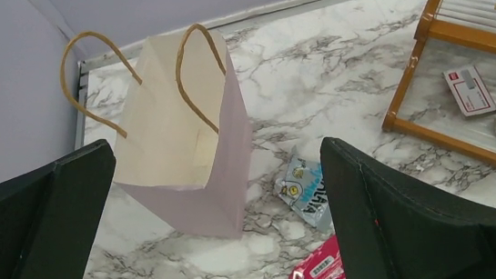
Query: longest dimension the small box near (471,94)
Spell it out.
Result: seven centimetres
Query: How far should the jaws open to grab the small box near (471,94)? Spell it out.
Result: four centimetres
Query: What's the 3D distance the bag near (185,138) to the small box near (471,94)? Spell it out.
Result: thirty-seven centimetres
